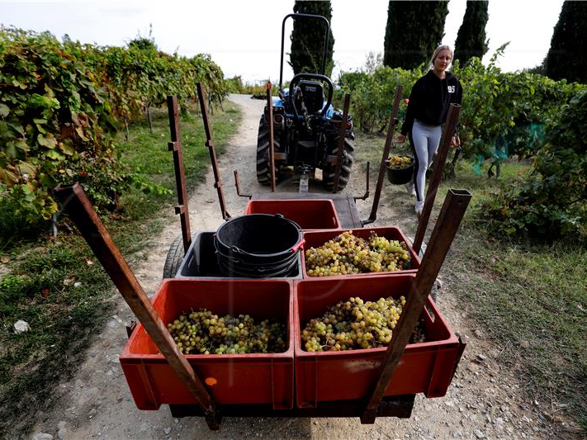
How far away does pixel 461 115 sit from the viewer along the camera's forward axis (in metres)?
6.26

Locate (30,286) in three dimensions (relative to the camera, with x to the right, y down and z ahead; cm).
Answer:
(-238, 61, 314)

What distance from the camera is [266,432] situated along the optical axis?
204 cm

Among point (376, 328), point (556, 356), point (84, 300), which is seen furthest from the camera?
point (84, 300)

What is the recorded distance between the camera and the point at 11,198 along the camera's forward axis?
3.59m

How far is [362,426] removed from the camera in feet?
6.80

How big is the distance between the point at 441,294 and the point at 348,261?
1.50 m

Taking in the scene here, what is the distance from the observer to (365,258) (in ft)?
7.54

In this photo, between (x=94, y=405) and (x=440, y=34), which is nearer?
(x=94, y=405)

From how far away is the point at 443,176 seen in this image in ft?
21.5

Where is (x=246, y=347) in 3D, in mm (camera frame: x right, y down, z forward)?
(-248, 680, 1803)

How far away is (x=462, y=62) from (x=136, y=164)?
2051cm

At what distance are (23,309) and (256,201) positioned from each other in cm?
216

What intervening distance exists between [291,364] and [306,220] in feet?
6.47

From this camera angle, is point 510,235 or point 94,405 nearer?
point 94,405

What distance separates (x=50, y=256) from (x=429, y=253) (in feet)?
12.7

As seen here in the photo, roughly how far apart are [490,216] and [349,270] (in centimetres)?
327

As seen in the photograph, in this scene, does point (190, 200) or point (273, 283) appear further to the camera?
point (190, 200)

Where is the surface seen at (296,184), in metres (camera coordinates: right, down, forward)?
(0.07, -0.66, 6.26)

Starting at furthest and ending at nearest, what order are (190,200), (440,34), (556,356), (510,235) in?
1. (440,34)
2. (190,200)
3. (510,235)
4. (556,356)

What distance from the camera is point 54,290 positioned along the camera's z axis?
10.4 feet

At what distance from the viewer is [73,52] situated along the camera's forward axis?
4.97 metres

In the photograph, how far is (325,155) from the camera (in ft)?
18.3
